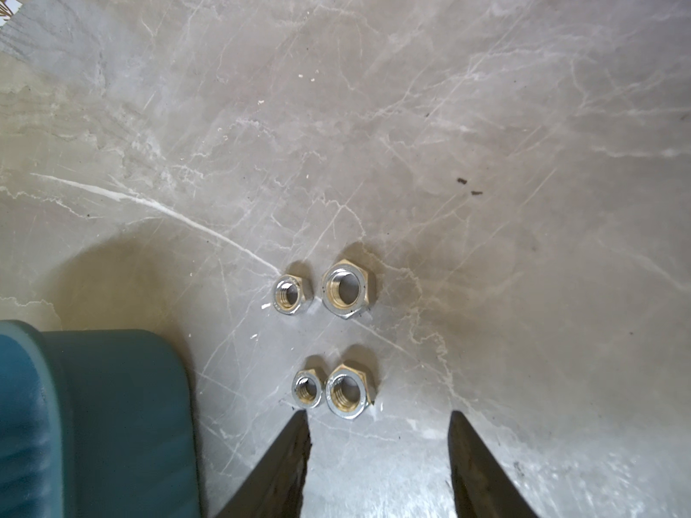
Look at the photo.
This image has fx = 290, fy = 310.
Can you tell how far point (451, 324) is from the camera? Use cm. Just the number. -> 13.0
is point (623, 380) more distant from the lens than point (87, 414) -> No.
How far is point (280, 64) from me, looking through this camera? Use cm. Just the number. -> 18.4
